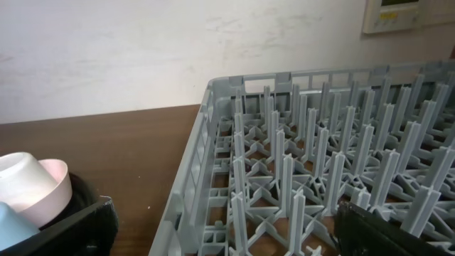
Range to the light blue cup?

9.1 inches.

to point at the light blue cup how must the gripper move in left right and up down

8.3 inches left; 4.7 inches down.

Along the gripper's own up/down axis, how far is the pinkish bowl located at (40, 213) from the gripper's pointing line?

5.8 inches down.

The pinkish bowl, left of the hand or right of it?

Left.

Work out how far the pinkish bowl is from the camera's viewpoint.

11.4 inches.

